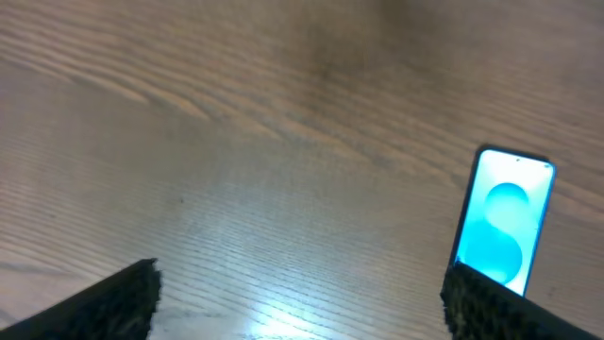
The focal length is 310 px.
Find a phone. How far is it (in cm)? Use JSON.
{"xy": [511, 184], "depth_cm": 29.0}
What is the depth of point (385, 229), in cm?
29.9
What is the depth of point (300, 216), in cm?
29.7
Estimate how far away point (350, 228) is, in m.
0.298
